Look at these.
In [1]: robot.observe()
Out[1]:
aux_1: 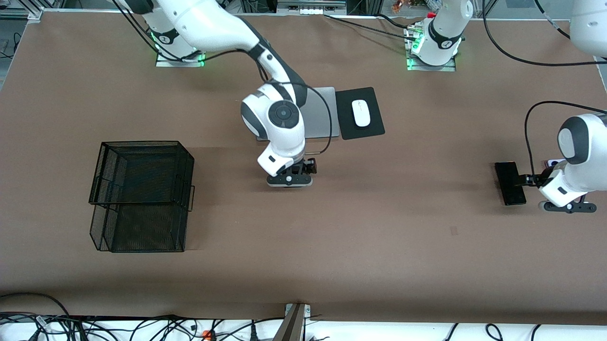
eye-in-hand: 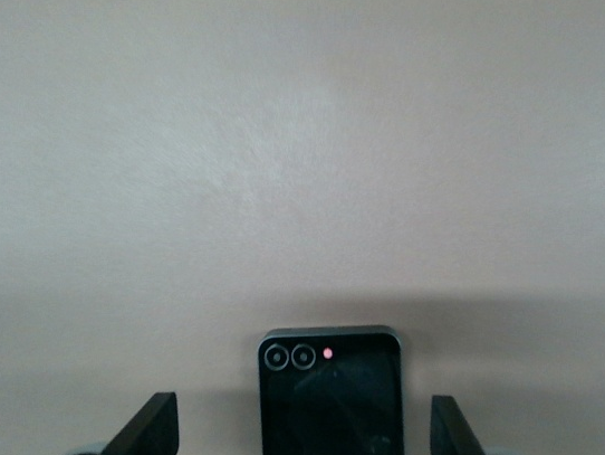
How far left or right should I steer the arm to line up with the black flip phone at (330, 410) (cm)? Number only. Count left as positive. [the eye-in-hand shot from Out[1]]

-0.8

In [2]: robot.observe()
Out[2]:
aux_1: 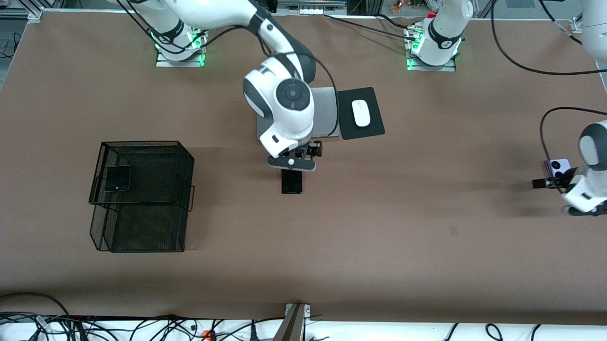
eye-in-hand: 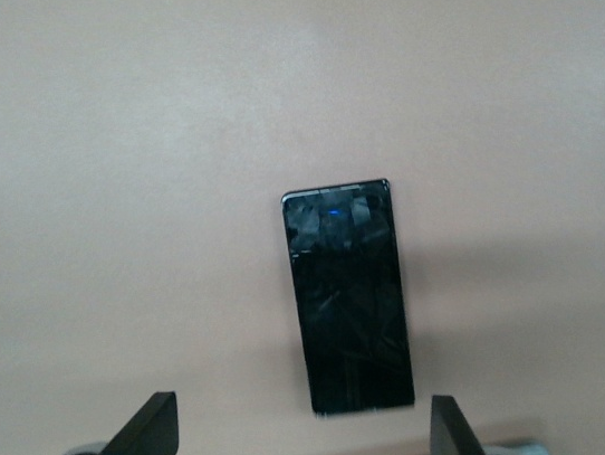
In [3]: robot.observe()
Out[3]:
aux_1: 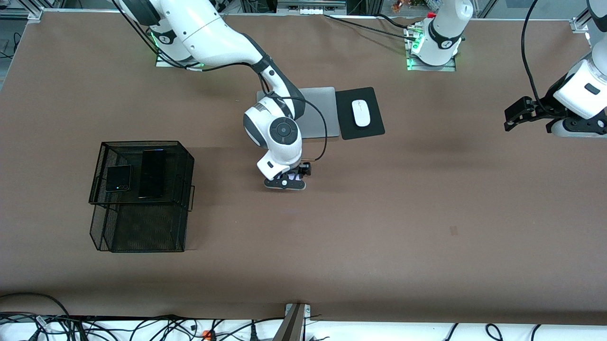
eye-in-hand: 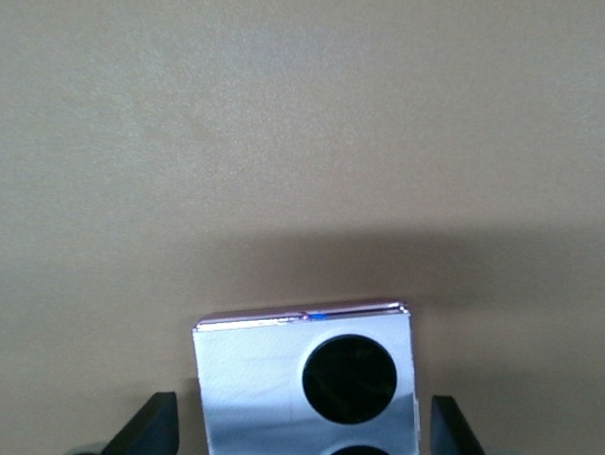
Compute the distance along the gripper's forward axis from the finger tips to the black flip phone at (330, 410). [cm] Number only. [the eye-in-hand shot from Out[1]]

4.7

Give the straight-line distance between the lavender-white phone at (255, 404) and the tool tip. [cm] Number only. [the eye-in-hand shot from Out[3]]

2.6

